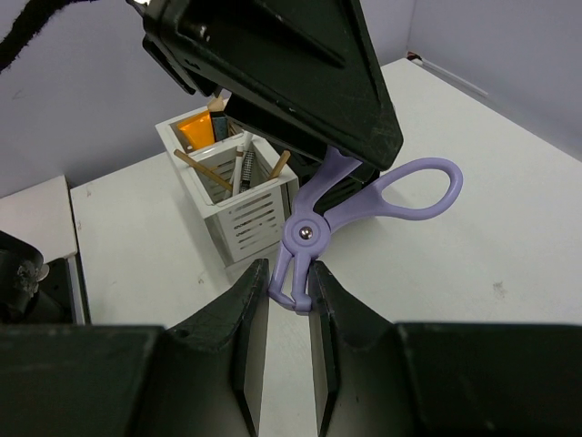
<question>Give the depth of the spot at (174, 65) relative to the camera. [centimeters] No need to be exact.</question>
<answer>12</answer>
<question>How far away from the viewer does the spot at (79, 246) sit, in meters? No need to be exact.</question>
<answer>0.51</answer>
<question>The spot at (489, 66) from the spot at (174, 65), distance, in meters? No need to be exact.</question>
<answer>0.69</answer>
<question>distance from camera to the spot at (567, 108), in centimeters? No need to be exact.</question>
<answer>54</answer>
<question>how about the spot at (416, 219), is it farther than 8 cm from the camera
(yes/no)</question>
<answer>yes</answer>
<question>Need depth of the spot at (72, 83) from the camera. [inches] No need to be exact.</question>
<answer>21</answer>
